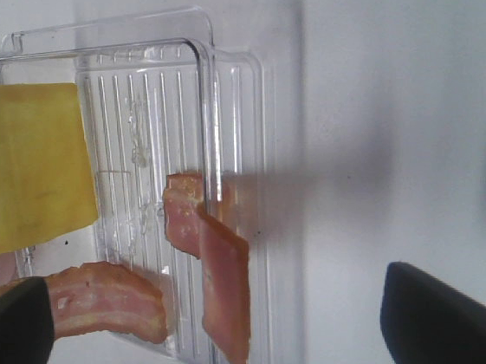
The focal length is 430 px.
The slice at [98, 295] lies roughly 16.9 centimeters from the fingertips.
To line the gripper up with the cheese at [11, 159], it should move 10.0 centimeters left and 0.6 centimeters up.
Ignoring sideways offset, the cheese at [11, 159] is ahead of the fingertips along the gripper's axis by 11.8 centimeters.
